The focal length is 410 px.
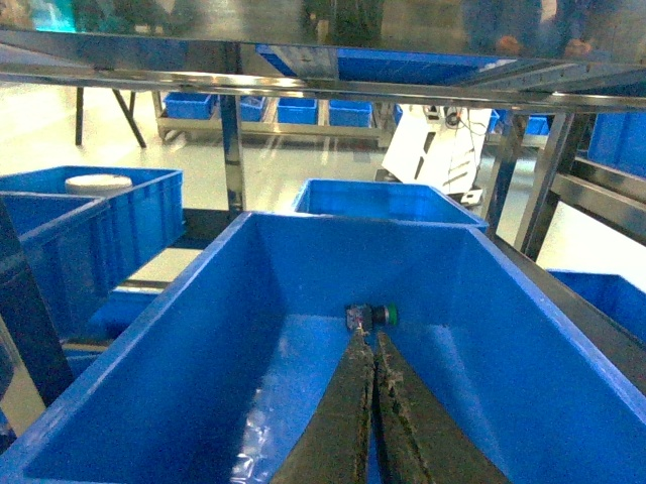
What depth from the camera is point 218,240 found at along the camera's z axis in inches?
19.27

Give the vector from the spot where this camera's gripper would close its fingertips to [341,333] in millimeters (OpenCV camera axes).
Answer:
(8, 105, 517)

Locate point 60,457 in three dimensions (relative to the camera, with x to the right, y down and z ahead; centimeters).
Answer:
(-14.1, 10.8, 20.8)

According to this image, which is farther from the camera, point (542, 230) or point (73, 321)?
point (542, 230)

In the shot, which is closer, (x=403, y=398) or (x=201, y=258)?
(x=403, y=398)

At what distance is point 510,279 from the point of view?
0.44m

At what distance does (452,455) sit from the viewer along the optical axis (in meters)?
0.06

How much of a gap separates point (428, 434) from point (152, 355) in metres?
0.29

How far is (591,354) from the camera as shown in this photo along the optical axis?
11.88 inches

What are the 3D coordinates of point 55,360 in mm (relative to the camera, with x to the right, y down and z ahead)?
(-232, 94, 337)

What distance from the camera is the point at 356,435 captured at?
0.07m

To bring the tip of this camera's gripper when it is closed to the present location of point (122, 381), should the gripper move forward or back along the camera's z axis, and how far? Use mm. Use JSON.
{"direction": "forward", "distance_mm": 162}

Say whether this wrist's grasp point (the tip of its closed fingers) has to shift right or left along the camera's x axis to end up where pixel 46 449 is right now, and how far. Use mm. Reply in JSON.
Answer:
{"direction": "left", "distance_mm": 150}

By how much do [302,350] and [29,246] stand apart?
0.36m

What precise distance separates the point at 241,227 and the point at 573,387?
415 mm

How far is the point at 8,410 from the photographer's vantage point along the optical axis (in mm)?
326

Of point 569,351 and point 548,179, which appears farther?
point 548,179

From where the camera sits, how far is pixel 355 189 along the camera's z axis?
1047 mm

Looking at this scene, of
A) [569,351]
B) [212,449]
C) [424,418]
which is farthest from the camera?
[212,449]

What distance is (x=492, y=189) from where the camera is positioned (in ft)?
3.29

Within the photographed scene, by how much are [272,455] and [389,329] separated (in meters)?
0.29

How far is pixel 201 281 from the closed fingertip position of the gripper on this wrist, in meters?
0.33

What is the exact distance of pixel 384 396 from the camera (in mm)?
82

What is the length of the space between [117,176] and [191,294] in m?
0.79

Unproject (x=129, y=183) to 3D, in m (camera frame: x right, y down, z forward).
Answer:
(-0.500, -0.167, 0.999)

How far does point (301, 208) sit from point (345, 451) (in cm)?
73.5

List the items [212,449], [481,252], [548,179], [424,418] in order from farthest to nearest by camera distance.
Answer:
[548,179] → [481,252] → [212,449] → [424,418]
